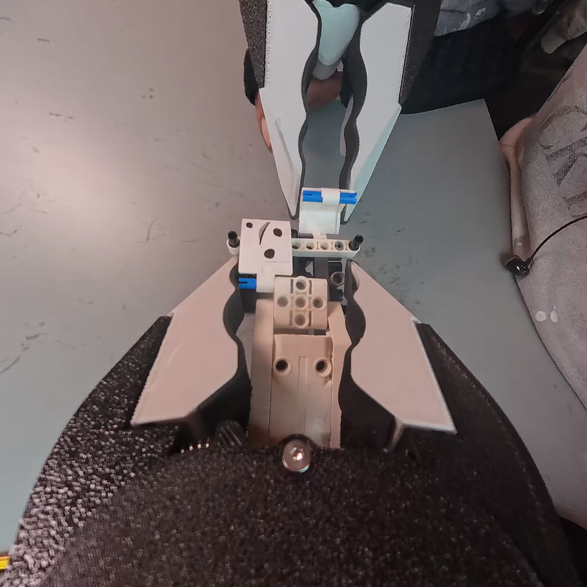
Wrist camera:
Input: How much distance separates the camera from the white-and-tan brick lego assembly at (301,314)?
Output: 11.4 cm
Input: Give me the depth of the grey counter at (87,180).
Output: 19.3 cm
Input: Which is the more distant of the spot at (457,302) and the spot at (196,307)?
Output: the spot at (457,302)
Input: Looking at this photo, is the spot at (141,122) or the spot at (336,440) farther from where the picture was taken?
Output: the spot at (141,122)
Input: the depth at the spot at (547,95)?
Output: 33.7 cm
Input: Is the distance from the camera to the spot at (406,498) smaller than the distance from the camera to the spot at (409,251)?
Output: yes
